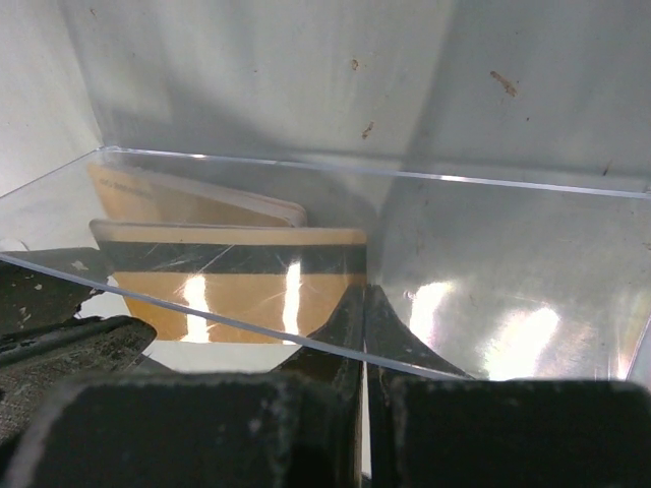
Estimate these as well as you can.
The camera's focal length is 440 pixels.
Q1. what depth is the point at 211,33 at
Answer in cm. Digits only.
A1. 12.3

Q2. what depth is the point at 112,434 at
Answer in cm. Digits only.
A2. 3.3

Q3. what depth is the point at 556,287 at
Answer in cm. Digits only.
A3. 11.7

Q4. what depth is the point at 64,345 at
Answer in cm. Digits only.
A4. 11.8

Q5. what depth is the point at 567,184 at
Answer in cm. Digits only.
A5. 9.9

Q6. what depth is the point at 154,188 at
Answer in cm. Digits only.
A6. 16.7

